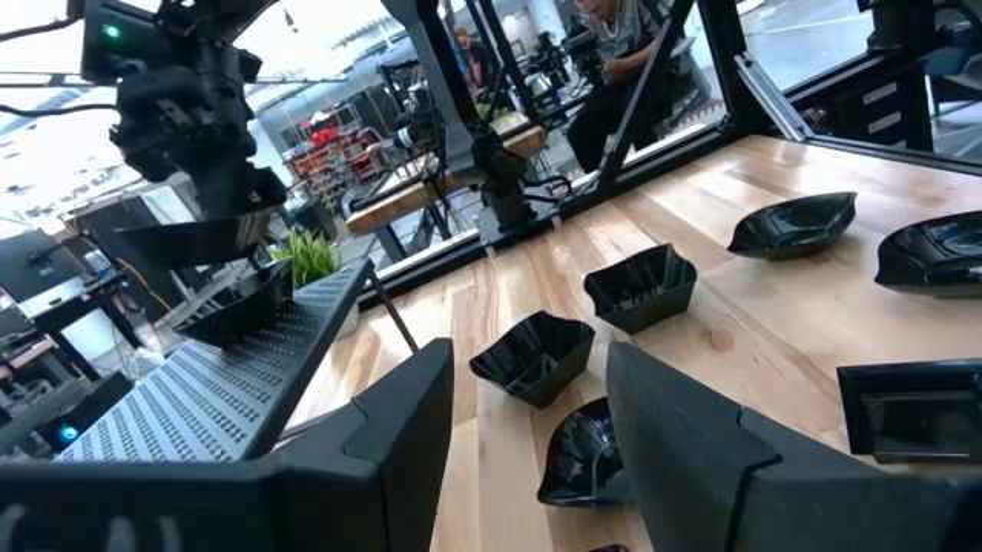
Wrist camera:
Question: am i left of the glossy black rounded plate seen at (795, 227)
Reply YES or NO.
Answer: YES

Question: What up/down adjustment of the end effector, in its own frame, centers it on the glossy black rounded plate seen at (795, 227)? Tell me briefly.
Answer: Move 4.5 cm down.

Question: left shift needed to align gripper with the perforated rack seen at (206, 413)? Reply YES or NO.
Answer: YES

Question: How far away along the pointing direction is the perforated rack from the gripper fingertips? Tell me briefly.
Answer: 17.7 cm forward.

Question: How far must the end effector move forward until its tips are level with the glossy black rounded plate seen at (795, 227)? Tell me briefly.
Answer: About 31.1 cm.

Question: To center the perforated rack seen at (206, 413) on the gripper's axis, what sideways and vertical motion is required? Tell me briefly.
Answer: The gripper should go 20.0 cm left and 13.7 cm down.

